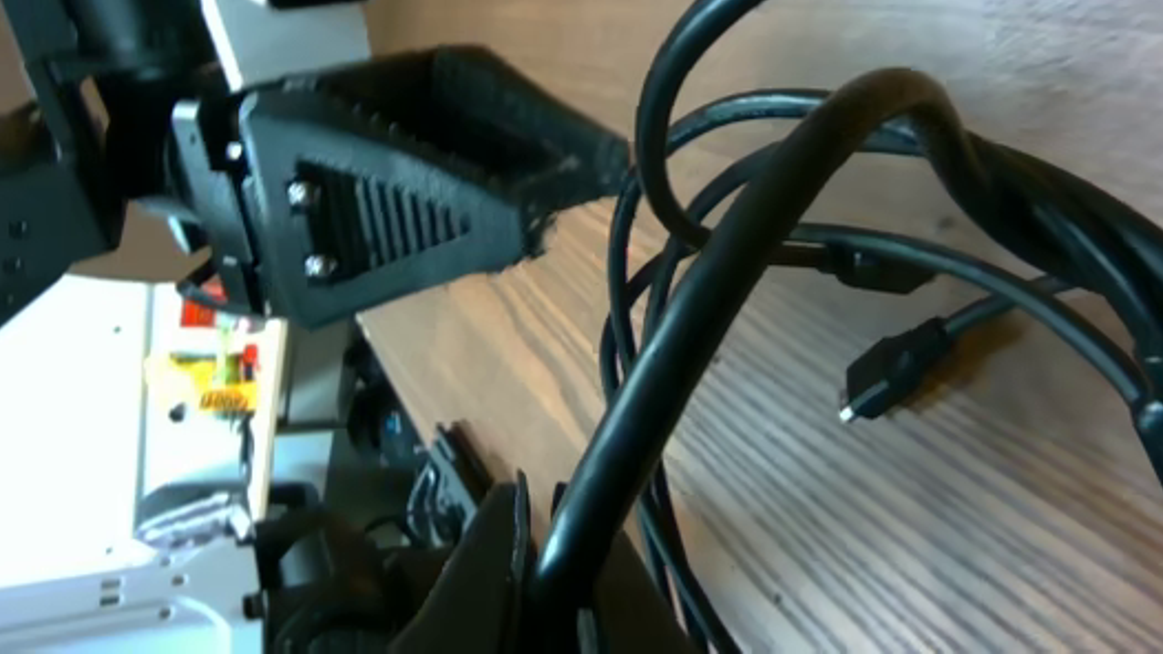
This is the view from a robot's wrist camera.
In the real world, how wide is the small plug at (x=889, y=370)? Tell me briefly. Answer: It measures about 1.9 centimetres.
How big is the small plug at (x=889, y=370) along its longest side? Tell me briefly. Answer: 4.2 centimetres end to end.
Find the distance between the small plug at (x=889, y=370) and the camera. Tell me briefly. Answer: It's 22.8 centimetres away.
